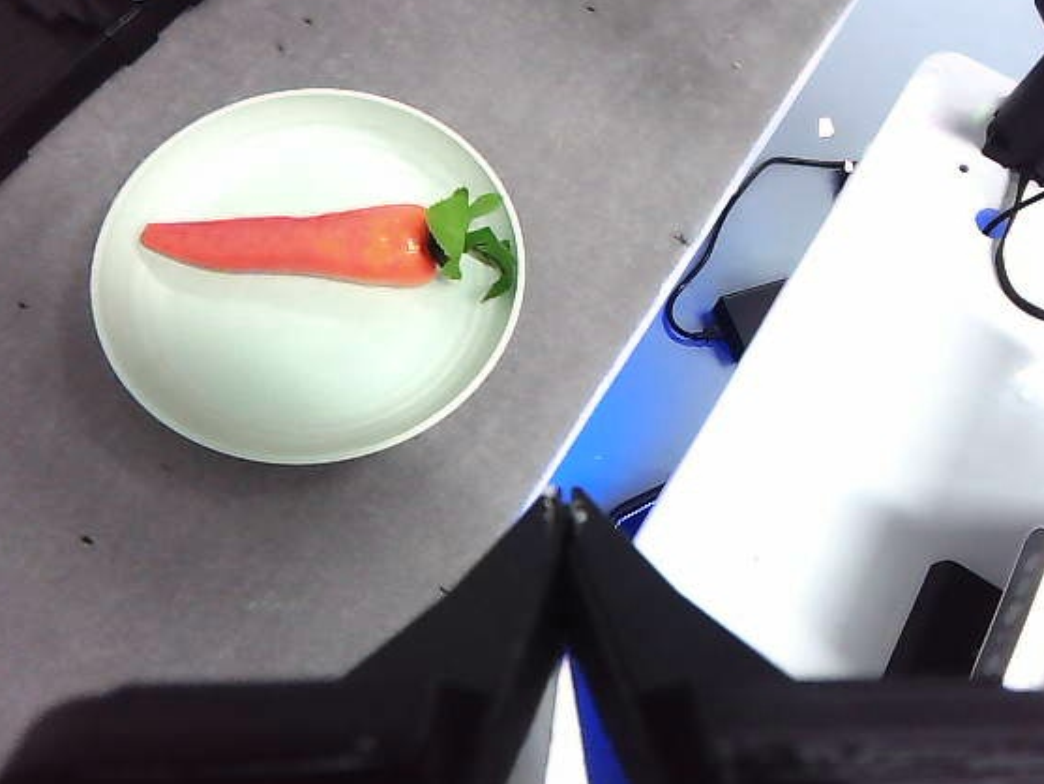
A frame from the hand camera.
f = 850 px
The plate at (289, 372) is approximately 199 mm in width.
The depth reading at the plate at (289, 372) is 409 mm.
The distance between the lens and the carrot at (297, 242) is 403 mm.
